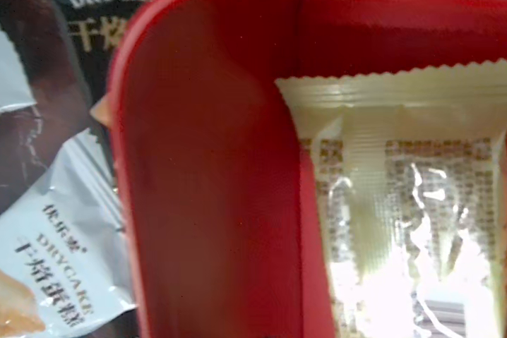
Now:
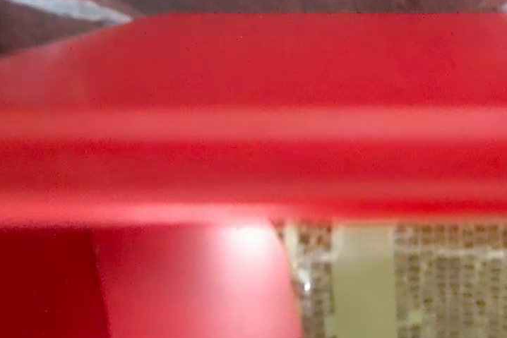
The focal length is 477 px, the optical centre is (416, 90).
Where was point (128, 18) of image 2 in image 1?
out of view
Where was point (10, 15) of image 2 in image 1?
out of view
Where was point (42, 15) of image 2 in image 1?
out of view
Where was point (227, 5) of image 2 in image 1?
out of view
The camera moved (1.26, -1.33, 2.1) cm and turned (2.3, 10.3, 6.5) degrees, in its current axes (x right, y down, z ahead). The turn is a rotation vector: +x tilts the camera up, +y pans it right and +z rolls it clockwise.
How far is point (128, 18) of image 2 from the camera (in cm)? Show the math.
In image 1: out of view, so can't triangulate
Depth by eye ≈ 8.4 cm
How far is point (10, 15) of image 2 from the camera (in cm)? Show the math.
In image 1: out of view, so can't triangulate
Depth by eye ≈ 8.4 cm
